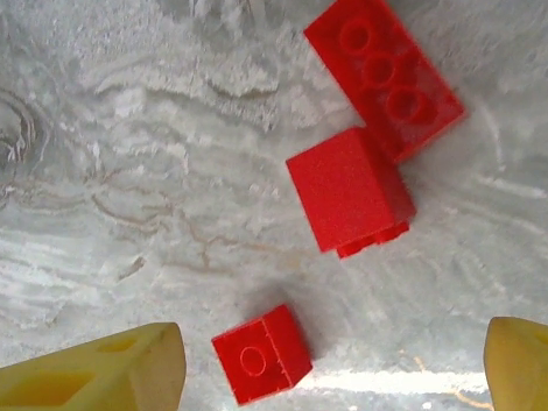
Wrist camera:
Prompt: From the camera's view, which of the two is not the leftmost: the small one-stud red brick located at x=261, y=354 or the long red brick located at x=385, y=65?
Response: The long red brick

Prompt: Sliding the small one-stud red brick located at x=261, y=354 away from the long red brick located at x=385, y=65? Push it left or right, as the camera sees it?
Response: Left

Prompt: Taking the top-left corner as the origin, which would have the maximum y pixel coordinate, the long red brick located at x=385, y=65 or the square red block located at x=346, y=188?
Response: The square red block

